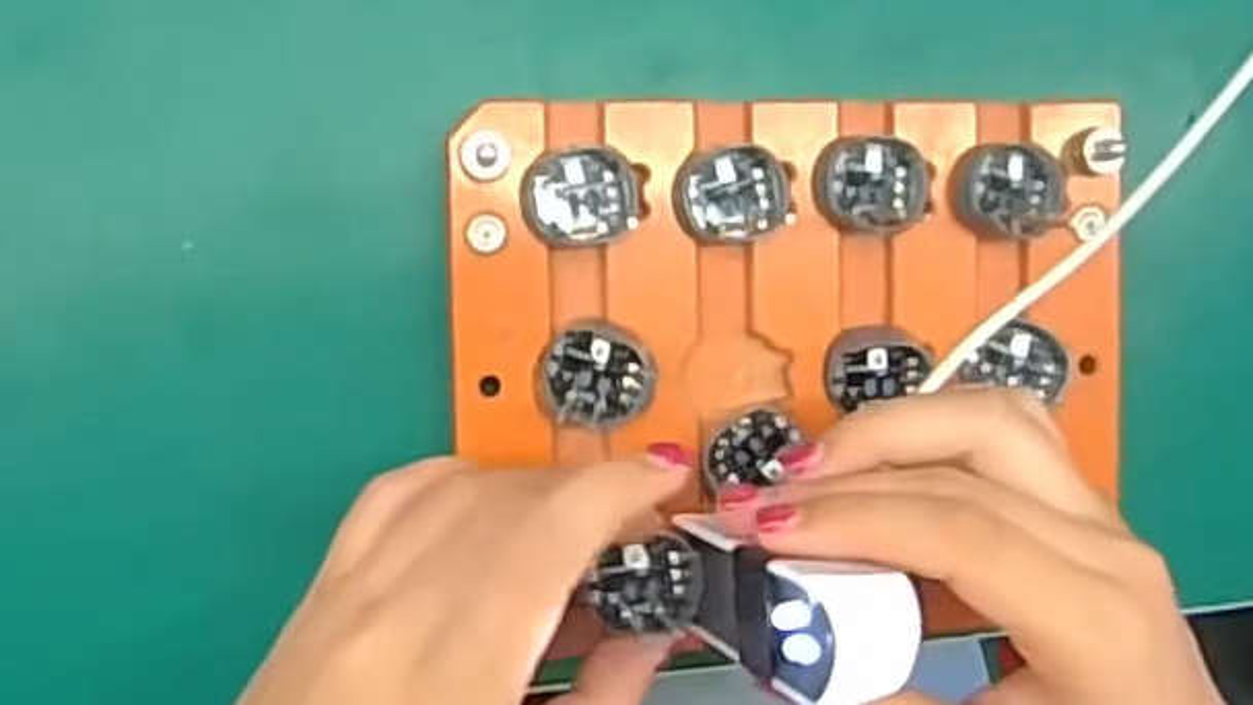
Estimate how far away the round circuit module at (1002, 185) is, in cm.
35.5
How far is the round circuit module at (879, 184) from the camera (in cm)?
35.0
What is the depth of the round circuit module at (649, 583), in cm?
31.3
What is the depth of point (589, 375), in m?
0.338
